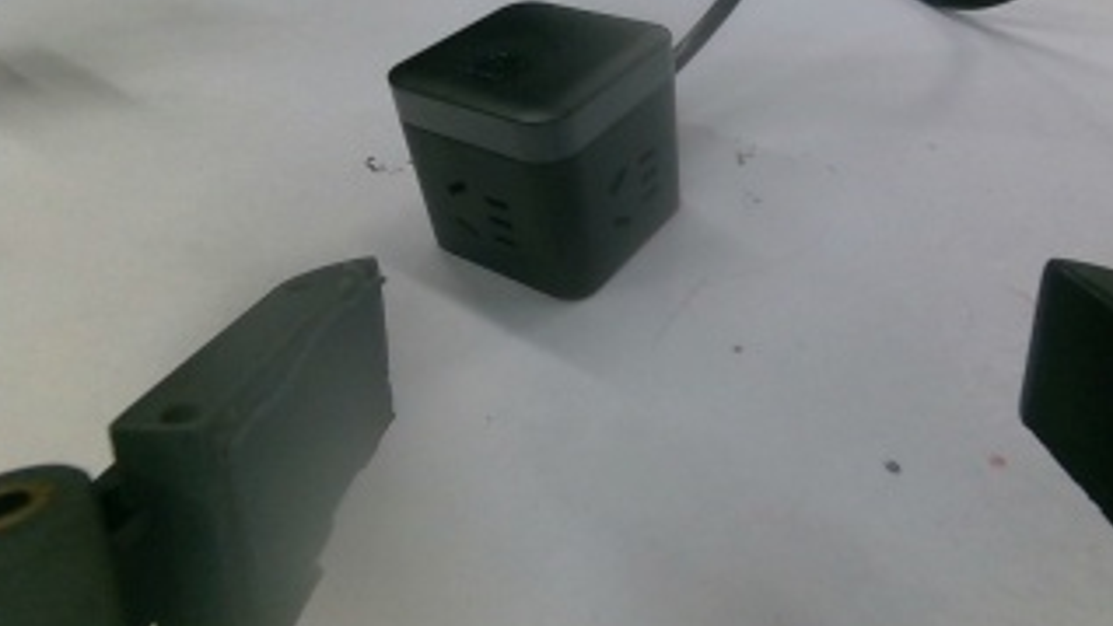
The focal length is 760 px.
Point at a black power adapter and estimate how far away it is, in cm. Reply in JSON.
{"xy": [537, 96], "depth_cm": 18.2}
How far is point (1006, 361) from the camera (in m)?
0.18
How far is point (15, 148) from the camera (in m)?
0.30
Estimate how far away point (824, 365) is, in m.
0.18
